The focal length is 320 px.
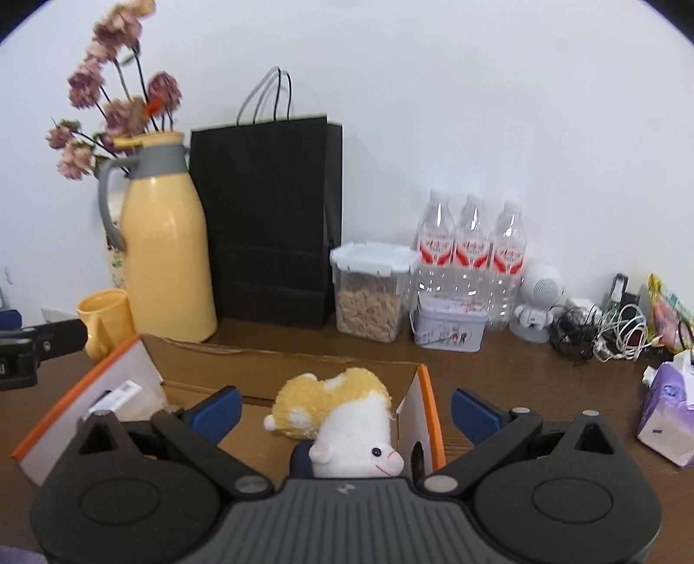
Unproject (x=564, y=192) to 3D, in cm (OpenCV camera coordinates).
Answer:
(38.6, -21.5, 45.2)

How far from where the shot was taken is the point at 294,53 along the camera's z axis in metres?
0.434

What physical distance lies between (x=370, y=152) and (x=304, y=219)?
0.175m

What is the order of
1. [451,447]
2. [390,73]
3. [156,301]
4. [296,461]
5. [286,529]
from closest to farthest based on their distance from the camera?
[286,529], [296,461], [451,447], [156,301], [390,73]

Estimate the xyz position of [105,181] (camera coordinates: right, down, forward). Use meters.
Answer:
(-0.299, -0.162, 0.290)

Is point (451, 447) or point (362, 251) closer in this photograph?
point (451, 447)

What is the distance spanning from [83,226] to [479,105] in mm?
1010

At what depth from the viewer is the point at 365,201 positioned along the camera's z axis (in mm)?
534

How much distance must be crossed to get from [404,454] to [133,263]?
40.6cm

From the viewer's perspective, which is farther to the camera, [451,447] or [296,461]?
[451,447]

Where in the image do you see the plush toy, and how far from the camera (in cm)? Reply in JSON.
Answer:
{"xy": [347, 416], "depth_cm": 22.7}

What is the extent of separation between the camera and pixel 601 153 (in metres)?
0.399

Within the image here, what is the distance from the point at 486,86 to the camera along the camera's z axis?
15.98 inches

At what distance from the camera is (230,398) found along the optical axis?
0.382ft

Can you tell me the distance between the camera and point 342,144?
463mm

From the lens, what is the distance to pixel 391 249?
50.5cm

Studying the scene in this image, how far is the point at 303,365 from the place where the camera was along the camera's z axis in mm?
316

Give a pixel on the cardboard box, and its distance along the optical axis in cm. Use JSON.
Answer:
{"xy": [427, 403], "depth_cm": 25.3}

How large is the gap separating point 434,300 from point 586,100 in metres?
0.486
